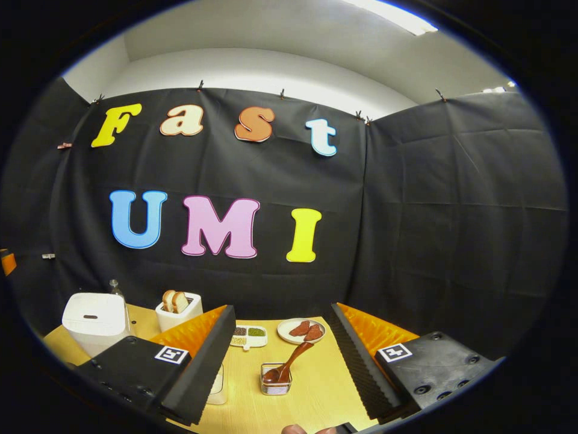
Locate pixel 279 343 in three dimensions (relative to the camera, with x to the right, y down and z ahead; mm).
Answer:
(-30, 529, 569)

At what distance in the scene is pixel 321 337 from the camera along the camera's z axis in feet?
1.904

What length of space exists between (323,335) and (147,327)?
722 millimetres

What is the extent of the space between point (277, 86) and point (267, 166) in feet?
2.685

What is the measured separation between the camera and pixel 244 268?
85.8 cm

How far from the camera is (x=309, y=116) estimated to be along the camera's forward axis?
3.542 ft

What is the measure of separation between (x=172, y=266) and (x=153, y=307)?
0.305 m

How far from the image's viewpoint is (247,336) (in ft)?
1.930

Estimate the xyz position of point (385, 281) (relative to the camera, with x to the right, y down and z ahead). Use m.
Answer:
(0.492, 0.363, 0.837)

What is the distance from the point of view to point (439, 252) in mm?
621

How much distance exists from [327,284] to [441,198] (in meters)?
0.770

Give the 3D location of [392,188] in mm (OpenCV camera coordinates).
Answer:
(563, -179, 933)

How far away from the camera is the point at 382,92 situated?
4.996ft

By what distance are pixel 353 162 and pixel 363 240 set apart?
554 mm

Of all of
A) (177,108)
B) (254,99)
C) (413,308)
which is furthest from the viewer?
(254,99)

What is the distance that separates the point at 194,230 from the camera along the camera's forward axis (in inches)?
31.45

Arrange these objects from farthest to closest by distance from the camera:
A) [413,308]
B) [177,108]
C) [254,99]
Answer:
[254,99] → [177,108] → [413,308]

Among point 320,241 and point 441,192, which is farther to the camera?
point 320,241

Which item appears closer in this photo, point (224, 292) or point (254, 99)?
point (224, 292)

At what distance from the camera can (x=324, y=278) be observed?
97.6 cm

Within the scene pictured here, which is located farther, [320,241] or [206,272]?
[320,241]

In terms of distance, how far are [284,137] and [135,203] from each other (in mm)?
878

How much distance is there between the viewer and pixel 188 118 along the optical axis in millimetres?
793
